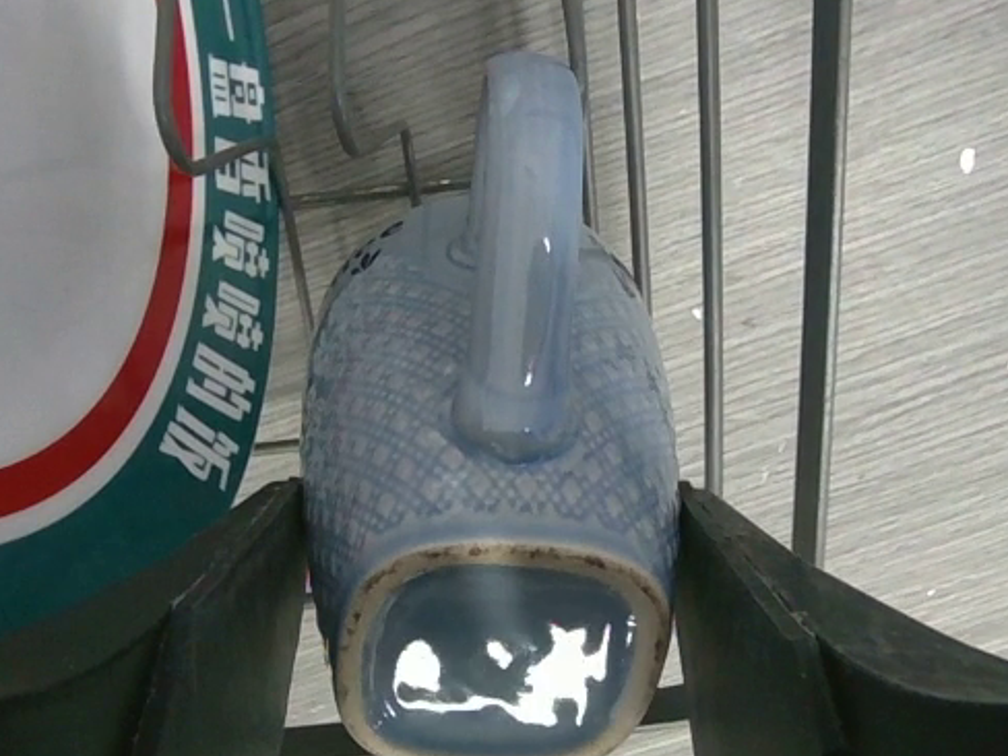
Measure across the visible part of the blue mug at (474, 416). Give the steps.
Physical size ~ 5.6 cm
Edges: (305, 432), (667, 399)
Size in pixels = sqrt((667 - 305)**2 + (432 - 399)**2) = 364 px
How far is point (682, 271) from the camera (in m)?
0.243
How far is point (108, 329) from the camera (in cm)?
14.5
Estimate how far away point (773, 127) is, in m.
0.230
